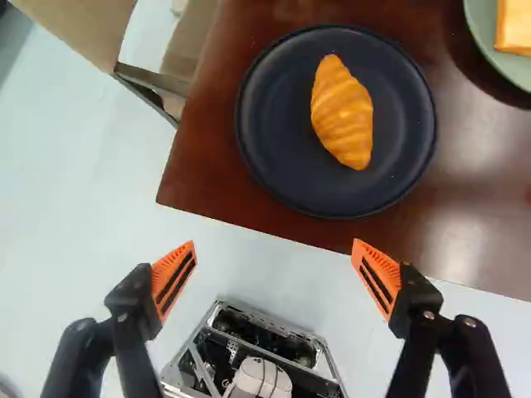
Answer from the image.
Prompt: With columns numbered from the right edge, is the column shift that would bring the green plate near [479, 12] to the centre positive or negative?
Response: positive

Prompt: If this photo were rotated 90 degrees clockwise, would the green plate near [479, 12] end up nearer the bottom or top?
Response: bottom

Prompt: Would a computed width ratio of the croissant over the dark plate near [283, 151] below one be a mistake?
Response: no

